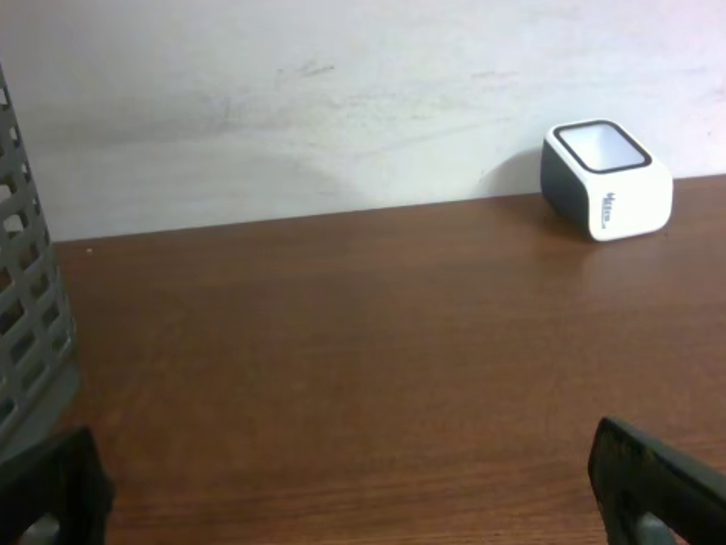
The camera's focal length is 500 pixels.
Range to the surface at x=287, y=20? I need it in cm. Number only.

52.4

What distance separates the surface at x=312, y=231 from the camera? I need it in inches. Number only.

23.4

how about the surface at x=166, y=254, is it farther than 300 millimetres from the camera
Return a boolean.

True

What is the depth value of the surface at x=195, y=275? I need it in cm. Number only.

52.5

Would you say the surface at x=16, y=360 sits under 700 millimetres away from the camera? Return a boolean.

True

